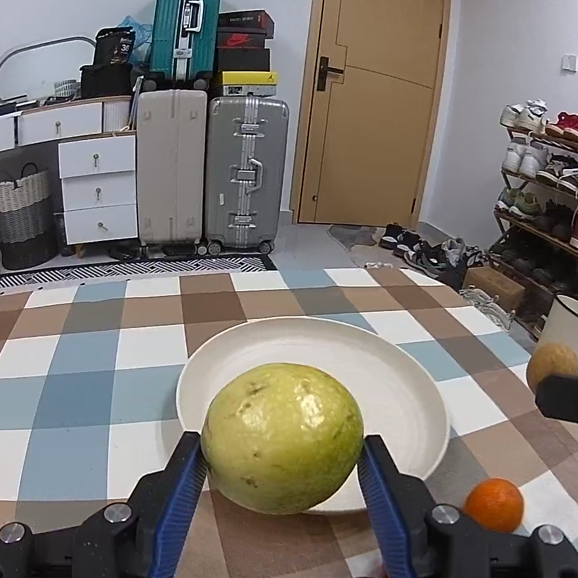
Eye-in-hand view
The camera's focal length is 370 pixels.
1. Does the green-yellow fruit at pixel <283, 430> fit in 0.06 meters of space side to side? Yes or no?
Yes
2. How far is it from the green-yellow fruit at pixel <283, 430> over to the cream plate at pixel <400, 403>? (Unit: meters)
0.267 meters
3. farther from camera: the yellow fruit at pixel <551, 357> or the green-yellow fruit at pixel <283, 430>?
The yellow fruit
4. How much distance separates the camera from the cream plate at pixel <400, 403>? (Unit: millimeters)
342 millimeters
